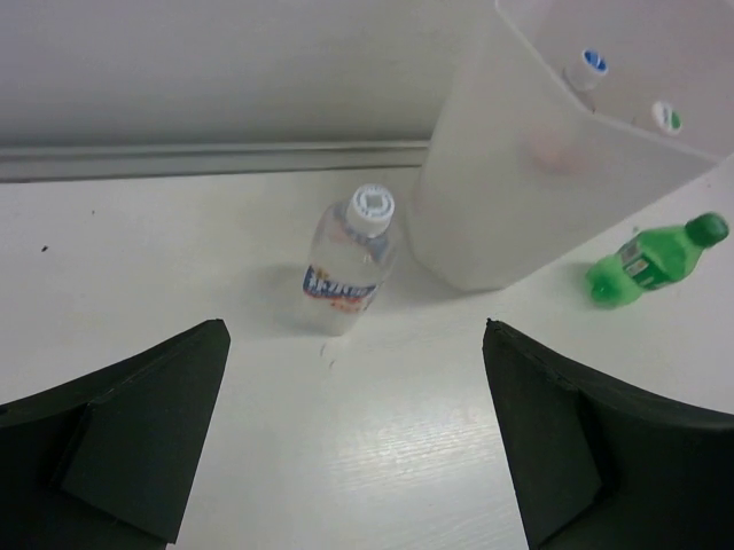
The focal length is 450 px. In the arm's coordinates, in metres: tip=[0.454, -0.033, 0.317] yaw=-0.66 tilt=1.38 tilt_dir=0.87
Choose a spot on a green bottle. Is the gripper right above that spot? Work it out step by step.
Green bottle: pixel (661, 257)
Spot straight below the gripper: (296, 453)
Offset right in the image ≈ 0.353 m
Offset up in the image ≈ 0.181 m
Image right, in the arm's axes = (cos(yaw), sin(yaw)) = (cos(-0.66), sin(-0.66)) = (0.790, -0.613)
Image up, in the arm's axes = (-sin(yaw), cos(yaw)) = (0.613, 0.790)
Move = offset right · image right + offset up · image up = 0.353 · (0.790, -0.613) + 0.181 · (0.613, 0.790) = (0.390, -0.073) m
Target = tip + move = (0.454, -0.033) + (0.390, -0.073) = (0.844, -0.106) m
Distance to move = √(0.390² + (-0.073)²) = 0.397 m
Lined up (within 0.02 m)? 0.397 ≥ 0.02, so no
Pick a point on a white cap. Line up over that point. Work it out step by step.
White cap: pixel (371, 209)
Spot straight below the gripper: (296, 453)
Offset right in the image ≈ 0.028 m
Offset up in the image ≈ 0.127 m
Image right, in the arm's axes = (cos(yaw), sin(yaw)) = (cos(-0.66), sin(-0.66)) = (0.790, -0.613)
Image up, in the arm's axes = (-sin(yaw), cos(yaw)) = (0.613, 0.790)
Move = offset right · image right + offset up · image up = 0.028 · (0.790, -0.613) + 0.127 · (0.613, 0.790) = (0.100, 0.083) m
Target = tip + move = (0.454, -0.033) + (0.100, 0.083) = (0.554, 0.050) m
Distance to move = √(0.100² + 0.083²) = 0.130 m
Lined up before the move (within 0.02 m)? 0.130 ≥ 0.02, so no
